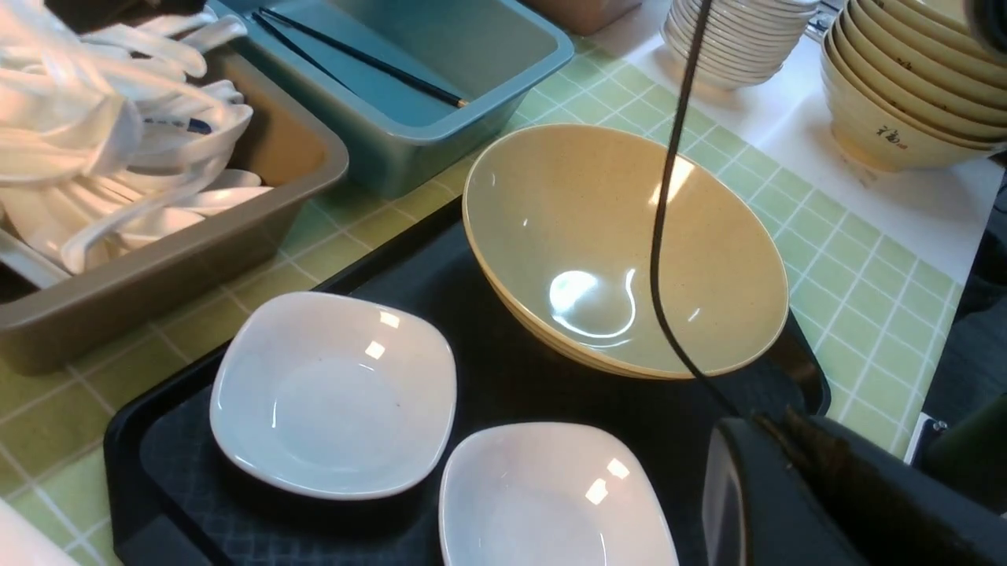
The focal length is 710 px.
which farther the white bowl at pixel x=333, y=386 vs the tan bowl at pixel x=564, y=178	The tan bowl.
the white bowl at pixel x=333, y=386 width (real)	13 centimeters.
